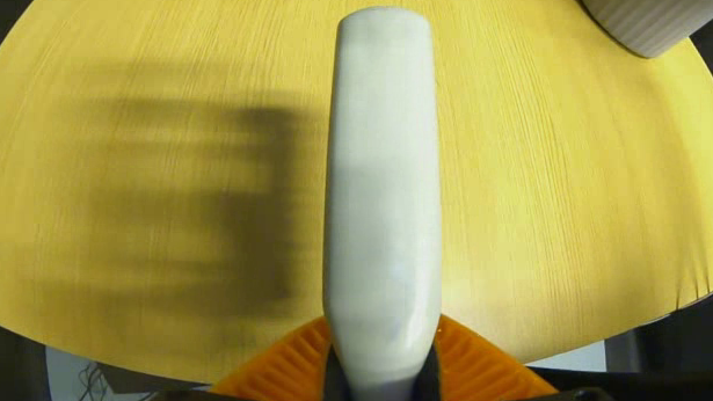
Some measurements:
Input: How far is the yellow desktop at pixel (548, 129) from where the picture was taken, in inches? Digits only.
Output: 11.8
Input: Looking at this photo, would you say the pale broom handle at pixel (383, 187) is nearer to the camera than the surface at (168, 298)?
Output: Yes
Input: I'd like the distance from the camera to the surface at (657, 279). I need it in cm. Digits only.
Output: 27.7
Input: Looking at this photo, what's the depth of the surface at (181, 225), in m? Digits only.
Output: 0.222
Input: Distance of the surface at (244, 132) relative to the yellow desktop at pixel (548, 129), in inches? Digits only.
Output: 10.3
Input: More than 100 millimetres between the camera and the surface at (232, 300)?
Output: Yes
